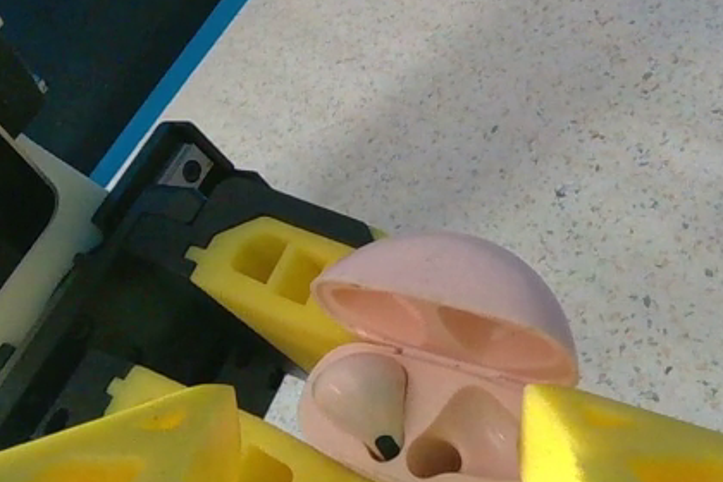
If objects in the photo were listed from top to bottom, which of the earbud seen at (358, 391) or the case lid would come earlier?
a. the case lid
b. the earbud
a. the case lid
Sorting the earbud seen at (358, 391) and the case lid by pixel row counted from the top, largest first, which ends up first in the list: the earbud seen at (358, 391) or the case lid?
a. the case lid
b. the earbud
b. the earbud
